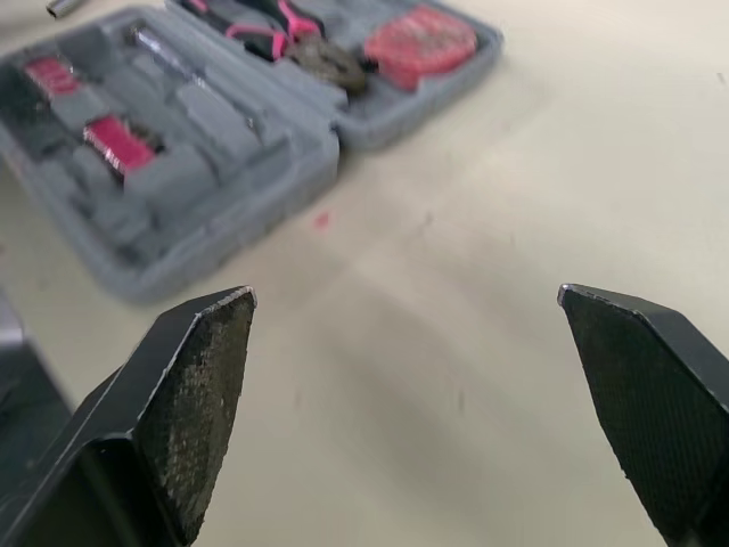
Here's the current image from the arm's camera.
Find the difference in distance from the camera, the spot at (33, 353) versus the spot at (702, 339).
108 mm

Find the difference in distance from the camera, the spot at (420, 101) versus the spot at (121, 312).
50 mm

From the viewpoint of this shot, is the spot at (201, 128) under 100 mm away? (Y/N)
N

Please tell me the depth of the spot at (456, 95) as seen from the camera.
249 mm

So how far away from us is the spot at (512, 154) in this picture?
228 mm

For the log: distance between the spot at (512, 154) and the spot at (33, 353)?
233 mm

